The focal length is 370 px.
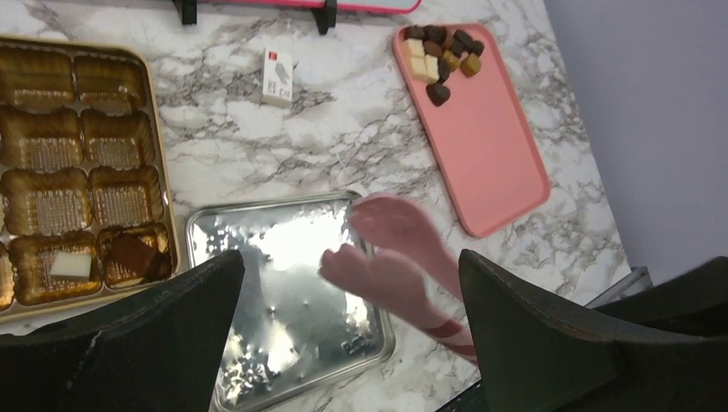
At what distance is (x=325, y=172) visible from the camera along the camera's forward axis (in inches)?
16.02

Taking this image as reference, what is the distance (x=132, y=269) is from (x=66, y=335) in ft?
0.77

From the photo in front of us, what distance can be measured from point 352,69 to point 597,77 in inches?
21.60

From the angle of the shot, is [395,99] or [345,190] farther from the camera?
[395,99]

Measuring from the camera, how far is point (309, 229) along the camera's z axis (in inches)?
15.03

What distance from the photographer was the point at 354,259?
15.0 centimetres

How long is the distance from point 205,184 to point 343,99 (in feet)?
0.62

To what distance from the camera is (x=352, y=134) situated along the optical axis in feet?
1.43

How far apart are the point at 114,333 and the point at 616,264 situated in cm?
81.6

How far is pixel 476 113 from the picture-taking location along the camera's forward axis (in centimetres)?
56.0

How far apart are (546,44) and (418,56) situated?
0.38 meters

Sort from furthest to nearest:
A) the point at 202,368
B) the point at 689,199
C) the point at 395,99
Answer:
1. the point at 689,199
2. the point at 395,99
3. the point at 202,368

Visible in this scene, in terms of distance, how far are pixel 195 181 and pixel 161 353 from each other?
0.27 metres

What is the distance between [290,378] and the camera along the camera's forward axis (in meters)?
0.34

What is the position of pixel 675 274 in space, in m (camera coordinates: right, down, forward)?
(0.575, 0.119, 0.687)

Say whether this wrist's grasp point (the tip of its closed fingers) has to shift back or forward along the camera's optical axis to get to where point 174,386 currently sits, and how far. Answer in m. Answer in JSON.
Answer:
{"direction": "back", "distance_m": 0.054}

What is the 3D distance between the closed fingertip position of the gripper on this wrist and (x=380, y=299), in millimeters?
25

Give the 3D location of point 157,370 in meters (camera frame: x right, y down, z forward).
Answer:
(-0.050, 0.038, 0.087)

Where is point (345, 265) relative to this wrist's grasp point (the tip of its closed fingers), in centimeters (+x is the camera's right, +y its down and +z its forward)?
(-0.2, 0.4, 0.3)

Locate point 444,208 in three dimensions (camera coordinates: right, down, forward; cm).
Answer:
(10.1, -0.3, 49.0)

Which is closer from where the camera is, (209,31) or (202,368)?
(202,368)

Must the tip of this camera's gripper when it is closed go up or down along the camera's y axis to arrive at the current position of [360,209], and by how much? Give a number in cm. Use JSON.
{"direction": "up", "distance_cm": 1.9}

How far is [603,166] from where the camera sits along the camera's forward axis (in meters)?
0.74

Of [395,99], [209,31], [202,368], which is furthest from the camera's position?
[395,99]

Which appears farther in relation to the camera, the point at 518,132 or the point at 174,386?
the point at 518,132

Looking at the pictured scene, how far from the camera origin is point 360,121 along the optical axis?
0.45 m

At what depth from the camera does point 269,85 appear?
374 mm
